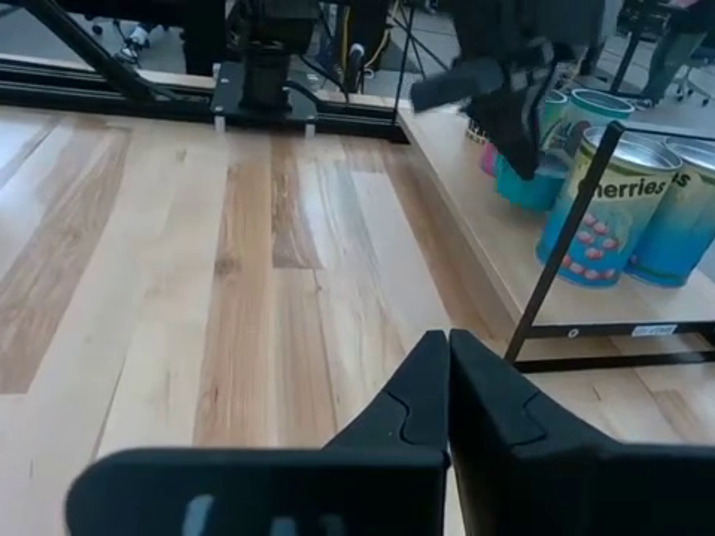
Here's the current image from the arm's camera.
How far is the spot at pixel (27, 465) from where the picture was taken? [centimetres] ~24.6cm
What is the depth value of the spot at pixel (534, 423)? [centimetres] ~6.1cm
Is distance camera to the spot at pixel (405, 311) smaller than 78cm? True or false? true
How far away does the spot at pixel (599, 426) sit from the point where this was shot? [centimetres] ~30.0cm
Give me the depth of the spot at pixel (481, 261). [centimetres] ~37.3cm
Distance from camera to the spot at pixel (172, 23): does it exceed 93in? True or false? false
